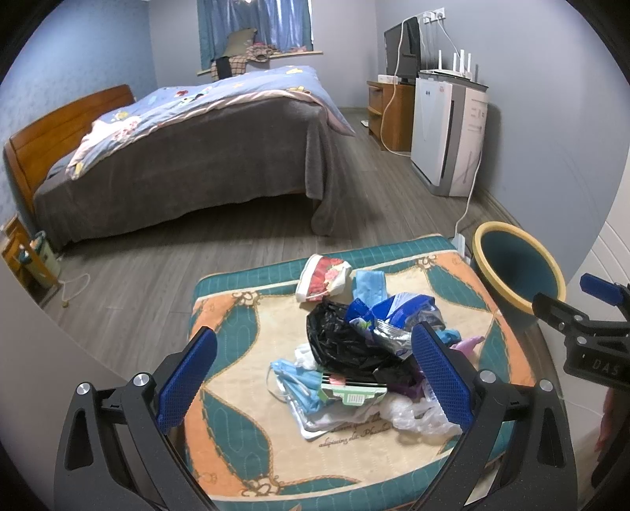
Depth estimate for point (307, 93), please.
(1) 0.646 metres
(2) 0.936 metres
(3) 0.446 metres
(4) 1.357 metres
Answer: (1) 0.646 metres
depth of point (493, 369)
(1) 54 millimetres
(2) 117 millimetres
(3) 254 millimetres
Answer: (3) 254 millimetres
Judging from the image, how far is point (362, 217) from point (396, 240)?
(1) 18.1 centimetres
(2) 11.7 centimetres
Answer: (1) 18.1 centimetres
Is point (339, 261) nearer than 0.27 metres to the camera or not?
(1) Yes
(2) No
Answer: (2) No
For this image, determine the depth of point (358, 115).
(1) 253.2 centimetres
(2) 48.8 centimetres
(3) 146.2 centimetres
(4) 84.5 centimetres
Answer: (1) 253.2 centimetres
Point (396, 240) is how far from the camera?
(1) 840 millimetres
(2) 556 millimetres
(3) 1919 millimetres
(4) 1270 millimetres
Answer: (1) 840 millimetres
